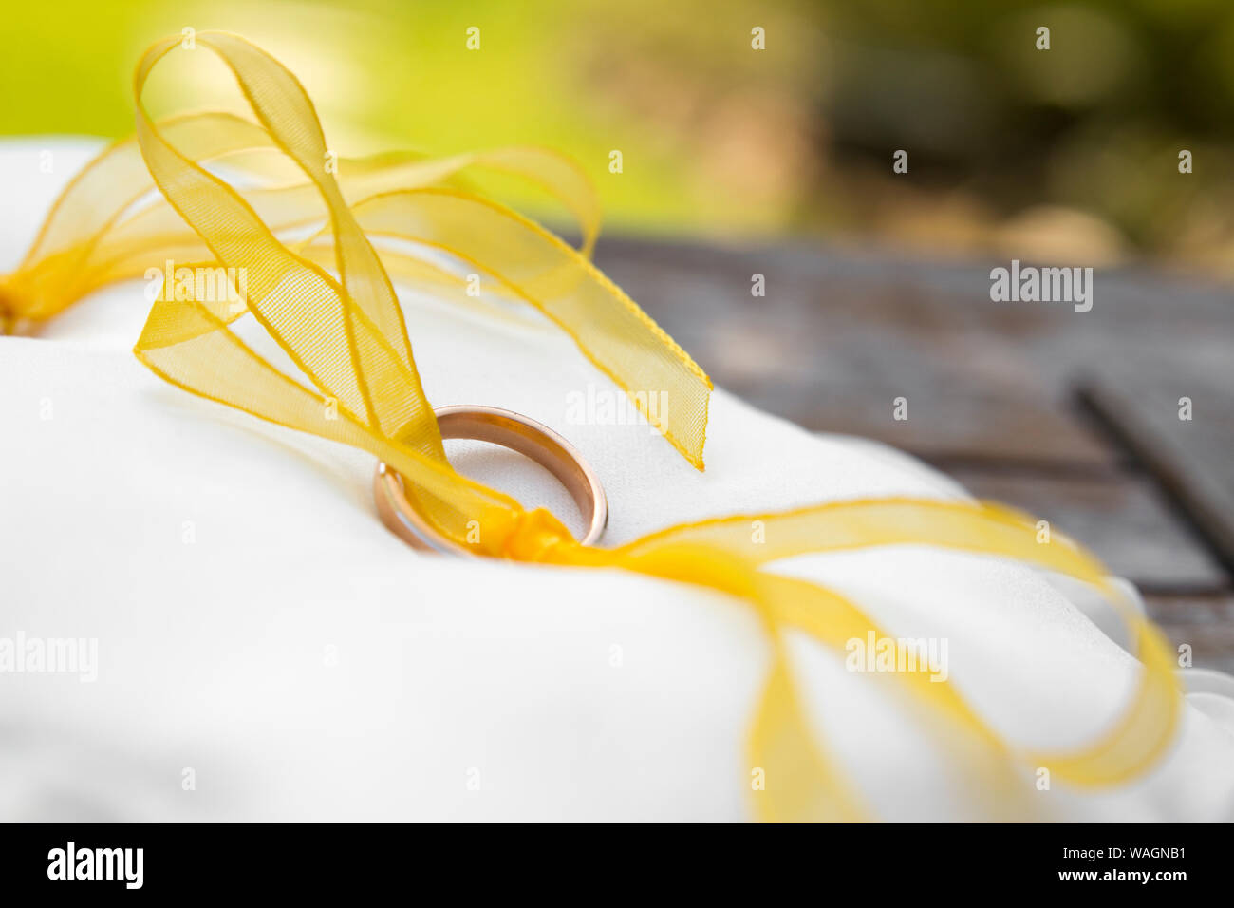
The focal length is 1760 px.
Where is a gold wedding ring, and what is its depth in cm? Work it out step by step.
Pixel: (506, 438)
Edge pixels: (373, 492), (583, 460)
Span in pixels = sqrt((583 - 373)^2 + (492 - 460)^2) = 212 px
Physical span ≈ 2.0 cm
Depth = focal length * physical span / span in pixels = 1760 * 2.0 / 212 = 16.6 cm
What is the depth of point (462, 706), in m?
0.141
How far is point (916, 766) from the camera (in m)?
0.142
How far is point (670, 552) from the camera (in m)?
0.152
